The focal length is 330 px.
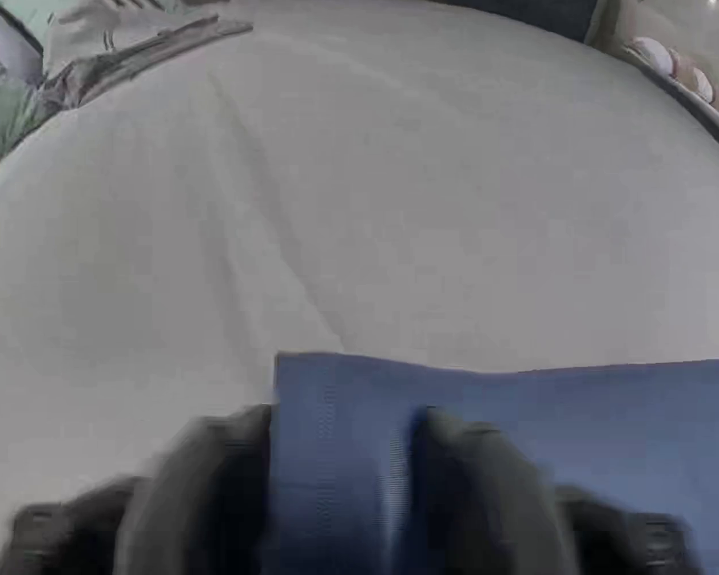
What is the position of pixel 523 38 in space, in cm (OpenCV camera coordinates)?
(36.5, -54.3, 51.3)

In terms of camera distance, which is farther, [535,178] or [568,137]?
[568,137]

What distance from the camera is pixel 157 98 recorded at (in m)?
0.250

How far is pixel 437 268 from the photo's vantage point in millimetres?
148

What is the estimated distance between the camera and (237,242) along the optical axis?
15.1 cm

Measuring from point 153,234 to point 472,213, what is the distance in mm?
176

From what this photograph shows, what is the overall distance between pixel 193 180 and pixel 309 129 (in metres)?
0.087

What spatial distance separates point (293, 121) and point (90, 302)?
0.181 meters

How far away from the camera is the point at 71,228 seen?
6.02 inches

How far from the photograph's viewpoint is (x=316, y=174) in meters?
0.180

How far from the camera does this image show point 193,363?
11.7 cm

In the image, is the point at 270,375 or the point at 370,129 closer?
the point at 270,375

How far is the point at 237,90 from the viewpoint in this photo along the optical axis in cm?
24.9

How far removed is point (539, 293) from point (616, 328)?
5.0 centimetres

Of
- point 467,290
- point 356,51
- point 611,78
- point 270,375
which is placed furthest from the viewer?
point 611,78

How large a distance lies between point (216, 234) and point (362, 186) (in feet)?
0.273

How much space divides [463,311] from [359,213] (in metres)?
0.072

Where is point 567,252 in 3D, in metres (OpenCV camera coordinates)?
(0.117, -0.019, 0.159)

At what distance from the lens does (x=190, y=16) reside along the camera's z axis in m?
0.409

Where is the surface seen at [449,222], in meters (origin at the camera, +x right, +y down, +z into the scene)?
(0.047, -0.034, 0.164)

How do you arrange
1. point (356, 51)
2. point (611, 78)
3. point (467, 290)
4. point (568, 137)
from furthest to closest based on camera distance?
point (611, 78), point (356, 51), point (568, 137), point (467, 290)

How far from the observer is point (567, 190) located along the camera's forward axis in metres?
0.190

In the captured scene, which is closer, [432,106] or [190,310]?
[190,310]
